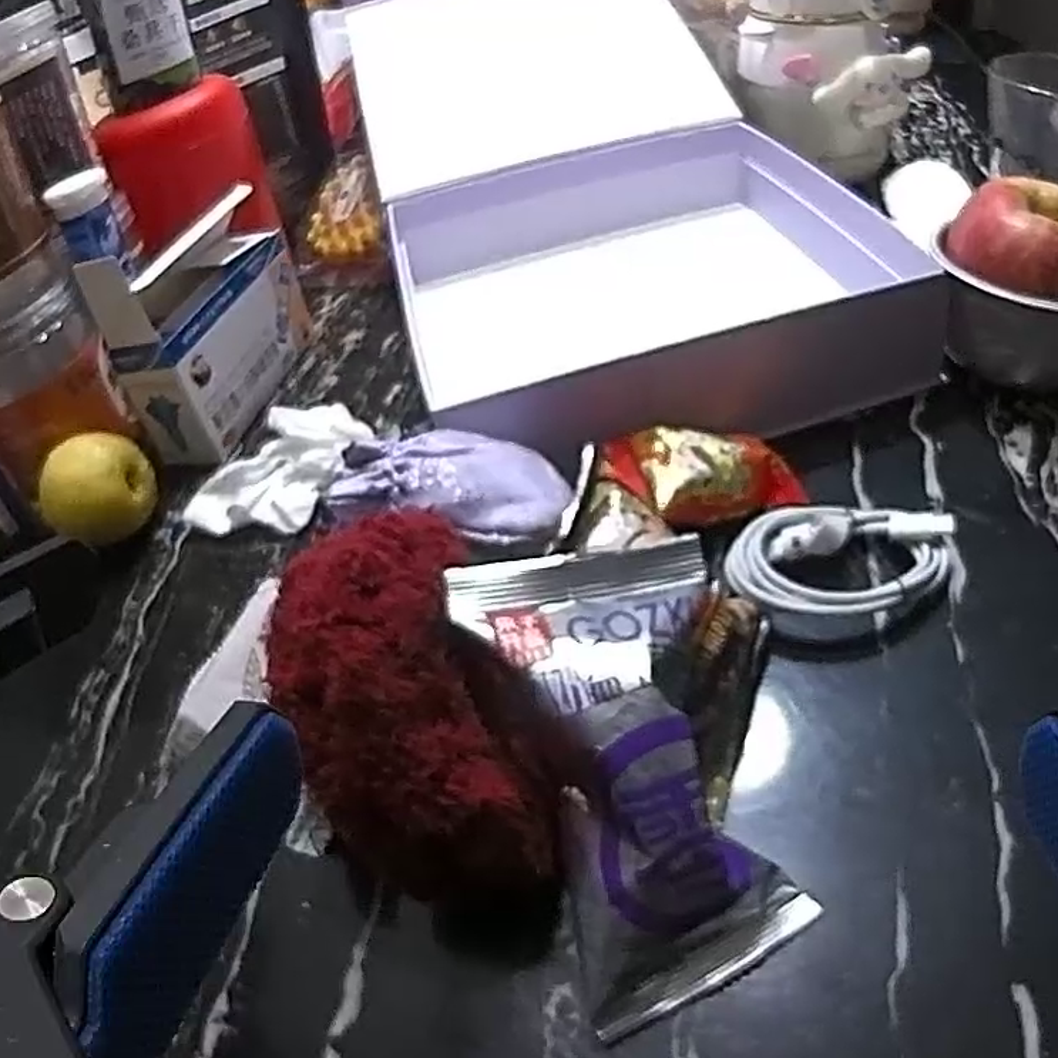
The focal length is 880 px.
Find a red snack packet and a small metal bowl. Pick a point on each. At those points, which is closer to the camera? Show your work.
Red snack packet: at (698, 476), depth ≈ 30.5 cm
Small metal bowl: at (1023, 342), depth ≈ 34.0 cm
Comparison: 30.5 < 34.0
Answer: red snack packet
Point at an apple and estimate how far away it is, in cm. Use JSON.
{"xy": [1038, 238], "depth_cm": 32.1}
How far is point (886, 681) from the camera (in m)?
0.27
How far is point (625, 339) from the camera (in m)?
0.43
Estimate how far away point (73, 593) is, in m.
0.14
